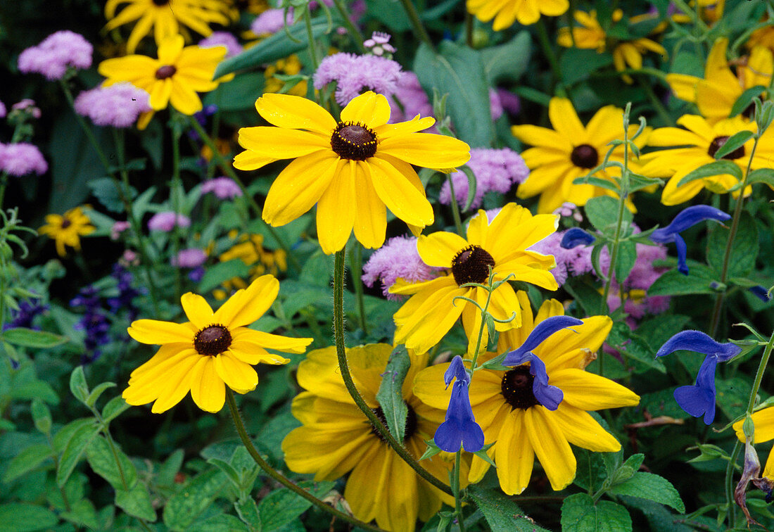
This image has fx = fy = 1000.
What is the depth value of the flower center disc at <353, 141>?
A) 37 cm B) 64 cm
A)
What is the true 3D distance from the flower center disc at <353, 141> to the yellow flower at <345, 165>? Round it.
1 cm.
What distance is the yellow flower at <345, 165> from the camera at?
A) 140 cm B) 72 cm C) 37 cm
C)
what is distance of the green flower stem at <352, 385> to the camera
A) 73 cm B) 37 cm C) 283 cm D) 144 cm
B)
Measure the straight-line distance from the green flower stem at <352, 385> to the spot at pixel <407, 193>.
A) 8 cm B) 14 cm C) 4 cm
A)
